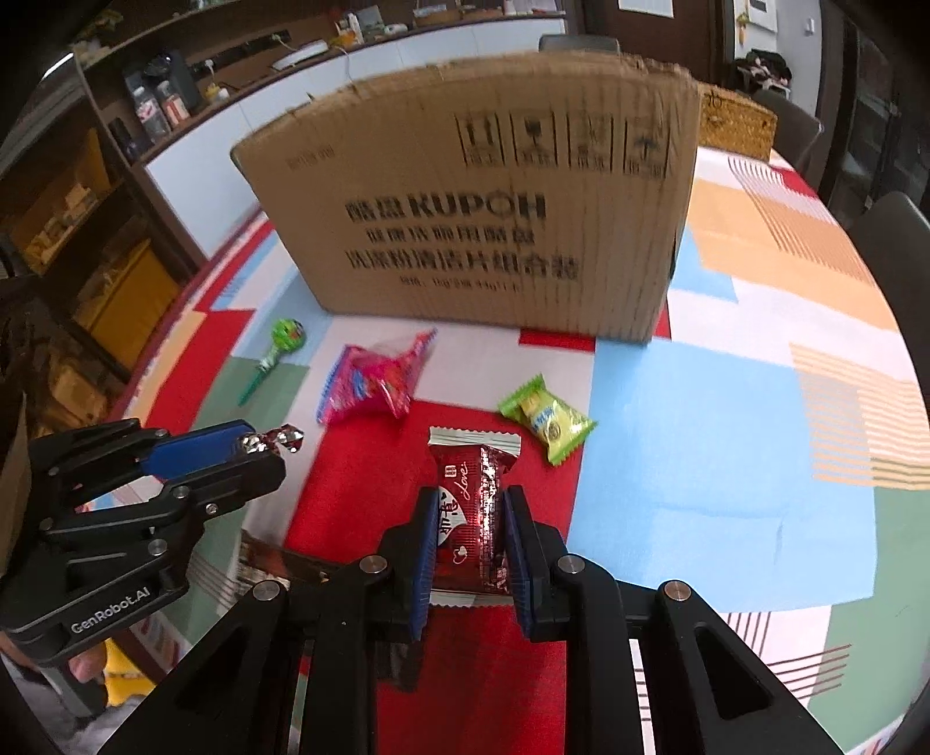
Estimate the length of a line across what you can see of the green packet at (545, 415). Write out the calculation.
Physical span ≈ 4.3 cm
Endpoints: (518, 388), (577, 447)
Span in the image = √((577 - 518)² + (447 - 388)²) = 83 px
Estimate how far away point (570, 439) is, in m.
0.167
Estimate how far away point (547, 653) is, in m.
0.126
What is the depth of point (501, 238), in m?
0.155
